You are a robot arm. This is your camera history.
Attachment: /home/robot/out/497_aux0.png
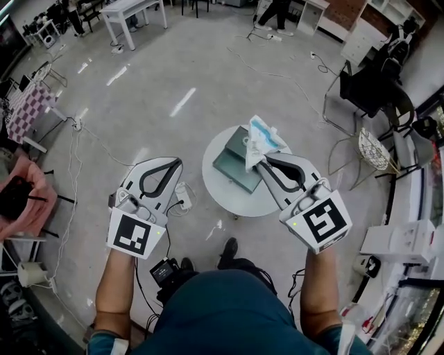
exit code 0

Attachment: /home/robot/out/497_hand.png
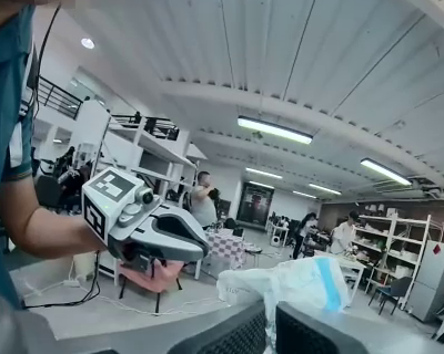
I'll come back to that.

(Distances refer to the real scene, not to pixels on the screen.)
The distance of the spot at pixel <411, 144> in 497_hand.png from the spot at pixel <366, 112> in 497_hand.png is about 3 ft.
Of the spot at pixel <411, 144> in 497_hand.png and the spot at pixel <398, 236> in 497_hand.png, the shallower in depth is the spot at pixel <411, 144> in 497_hand.png.
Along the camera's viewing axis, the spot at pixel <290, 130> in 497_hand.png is 8 ft out.
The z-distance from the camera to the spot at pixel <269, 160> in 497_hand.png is 15 ft.
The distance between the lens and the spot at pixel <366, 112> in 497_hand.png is 5 ft.
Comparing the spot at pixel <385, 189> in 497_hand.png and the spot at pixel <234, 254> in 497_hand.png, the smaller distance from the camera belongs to the spot at pixel <234, 254> in 497_hand.png.
